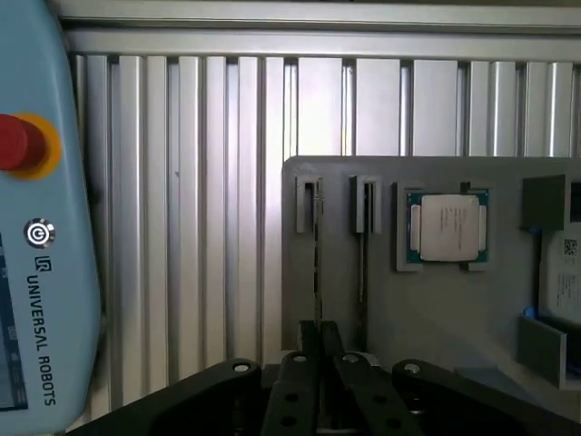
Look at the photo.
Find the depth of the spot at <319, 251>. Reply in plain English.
Looks like 0.237 m.
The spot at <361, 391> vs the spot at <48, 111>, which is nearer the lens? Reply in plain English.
The spot at <361, 391> is closer.
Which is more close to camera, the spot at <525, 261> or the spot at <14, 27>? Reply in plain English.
The spot at <14, 27> is closest.
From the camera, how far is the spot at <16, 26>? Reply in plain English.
I'd estimate 0.195 m.
